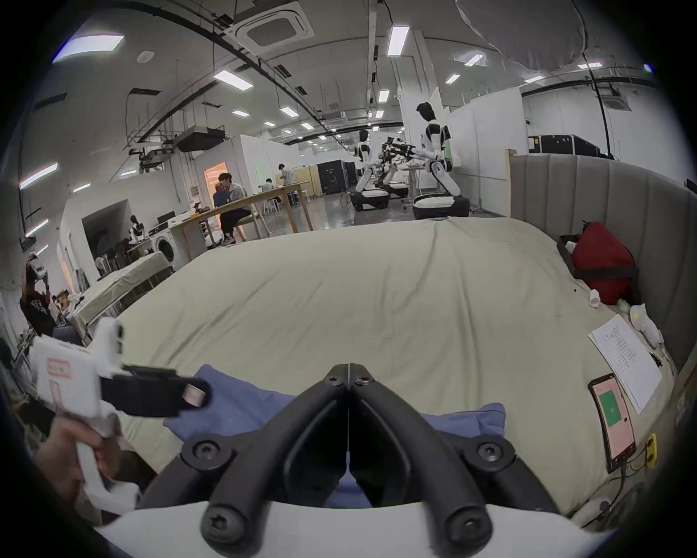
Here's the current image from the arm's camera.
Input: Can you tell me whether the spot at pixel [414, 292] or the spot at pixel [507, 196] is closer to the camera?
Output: The spot at pixel [414, 292] sits closer.
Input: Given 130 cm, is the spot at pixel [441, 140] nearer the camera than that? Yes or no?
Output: No
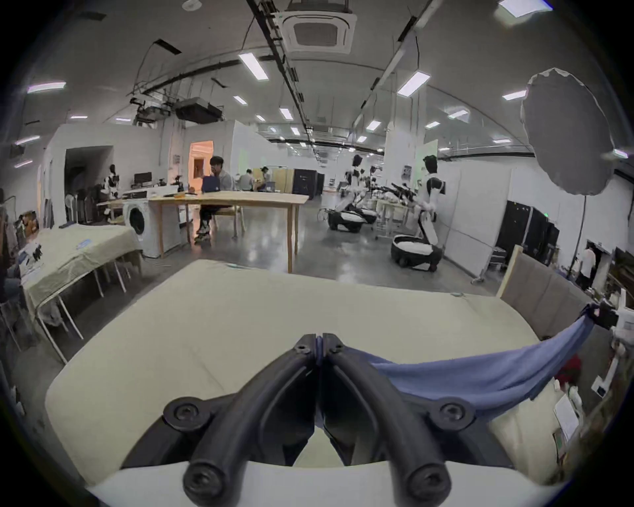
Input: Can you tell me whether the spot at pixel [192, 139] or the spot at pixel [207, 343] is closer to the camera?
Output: The spot at pixel [207, 343] sits closer.
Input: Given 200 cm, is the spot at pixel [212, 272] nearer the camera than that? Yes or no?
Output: Yes
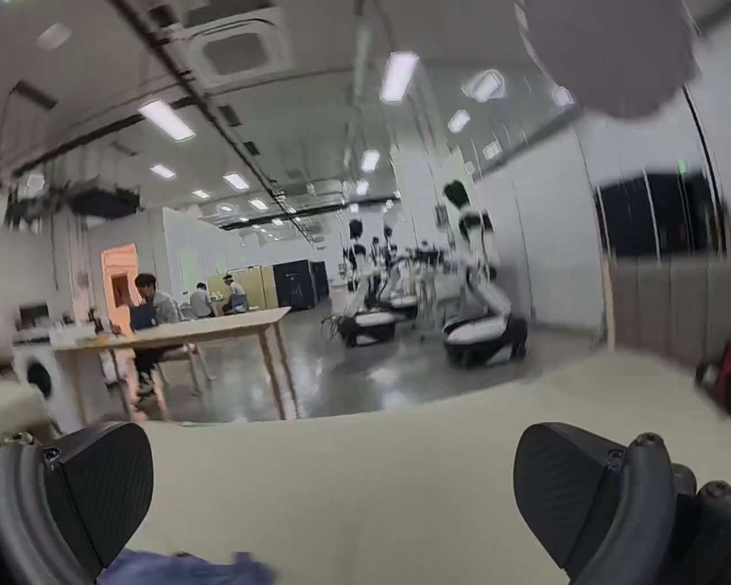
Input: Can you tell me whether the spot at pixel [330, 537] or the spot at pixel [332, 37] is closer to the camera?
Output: The spot at pixel [330, 537] sits closer.
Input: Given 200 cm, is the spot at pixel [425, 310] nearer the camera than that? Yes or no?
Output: No
